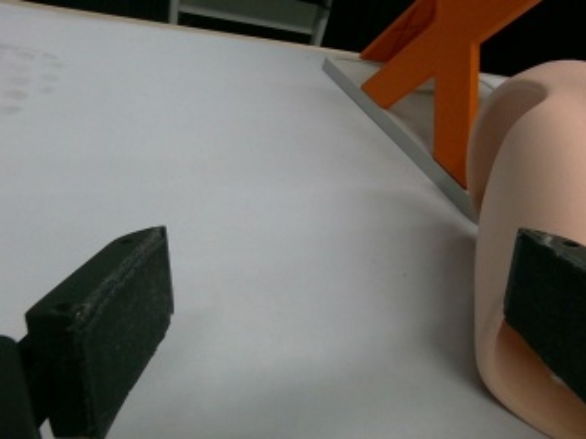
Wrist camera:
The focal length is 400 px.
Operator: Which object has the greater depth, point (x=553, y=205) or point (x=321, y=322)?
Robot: point (x=321, y=322)
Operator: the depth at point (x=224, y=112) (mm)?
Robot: 275
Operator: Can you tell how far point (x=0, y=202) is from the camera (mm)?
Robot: 165
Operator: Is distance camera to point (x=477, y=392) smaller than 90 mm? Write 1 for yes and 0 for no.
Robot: 0
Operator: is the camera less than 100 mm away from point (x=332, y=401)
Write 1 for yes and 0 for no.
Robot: 0
